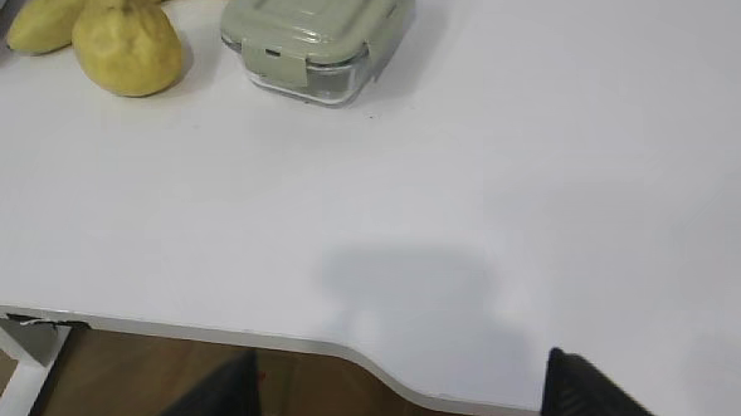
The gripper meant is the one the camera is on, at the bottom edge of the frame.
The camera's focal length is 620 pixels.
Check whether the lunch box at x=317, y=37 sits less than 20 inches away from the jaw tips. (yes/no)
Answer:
Yes.
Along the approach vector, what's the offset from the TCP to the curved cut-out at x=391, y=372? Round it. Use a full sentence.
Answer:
Only counting the approach direction, the curved cut-out at x=391, y=372 is forward of the fingertip plane by 7 inches.
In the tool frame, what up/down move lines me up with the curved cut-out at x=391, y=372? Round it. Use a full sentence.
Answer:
For the arm to point straight at the curved cut-out at x=391, y=372, its up/down shift in the gripper's frame is 4 inches down.
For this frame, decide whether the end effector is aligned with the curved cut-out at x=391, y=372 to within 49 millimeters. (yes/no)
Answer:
No.
